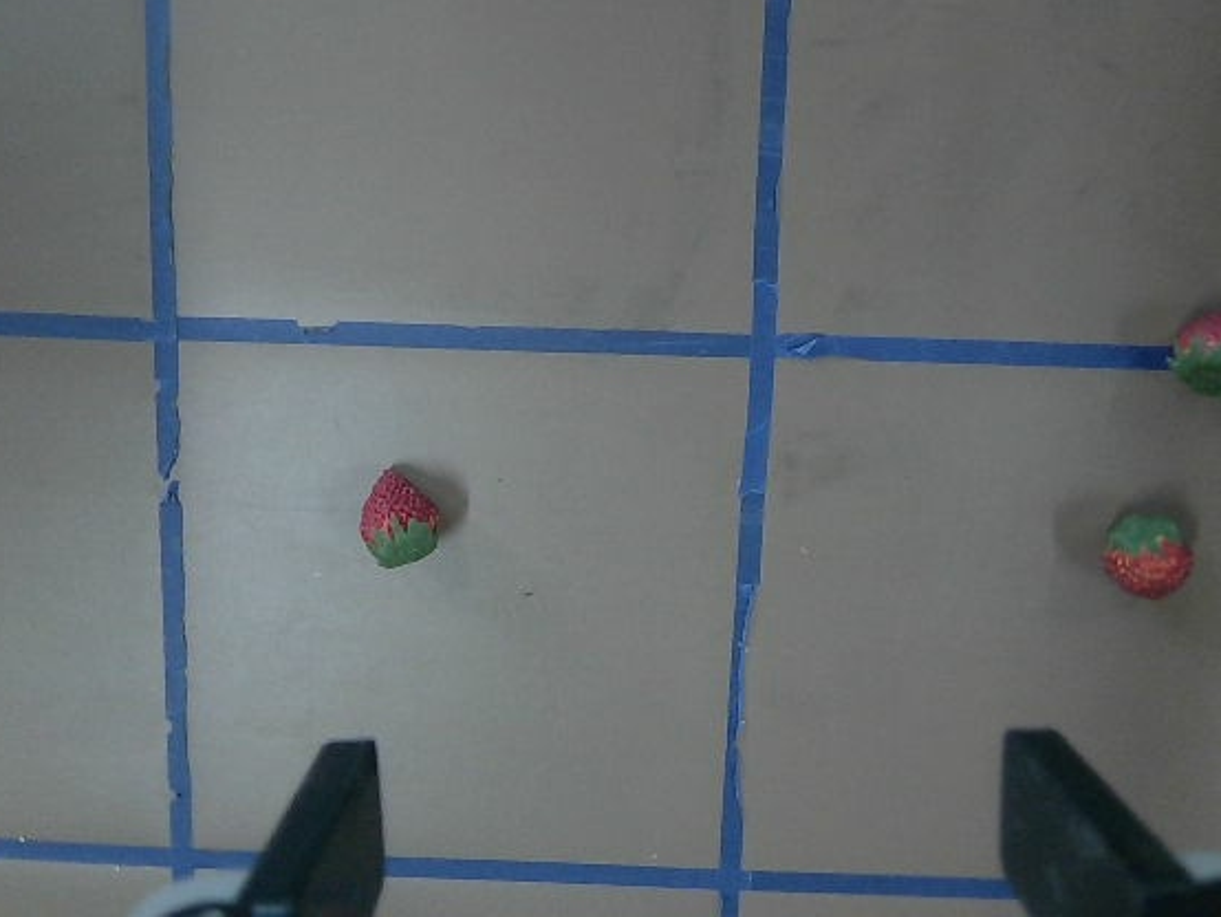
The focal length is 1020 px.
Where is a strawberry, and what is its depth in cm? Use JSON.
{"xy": [395, 525], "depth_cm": 39.8}
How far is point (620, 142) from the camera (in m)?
0.402
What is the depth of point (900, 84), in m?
0.397
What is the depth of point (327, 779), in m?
0.132
